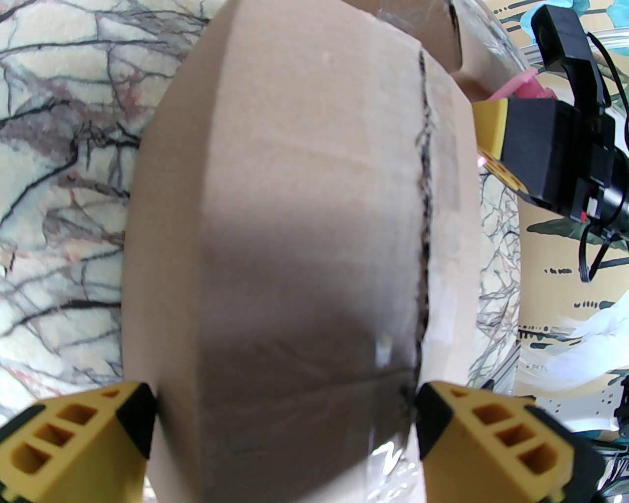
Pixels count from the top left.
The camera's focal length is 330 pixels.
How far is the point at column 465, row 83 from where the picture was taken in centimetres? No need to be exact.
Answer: 15 centimeters.
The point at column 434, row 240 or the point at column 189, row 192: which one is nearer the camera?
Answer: The point at column 189, row 192.
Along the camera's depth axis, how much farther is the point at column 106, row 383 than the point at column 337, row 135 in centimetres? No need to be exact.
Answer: 11 centimeters.
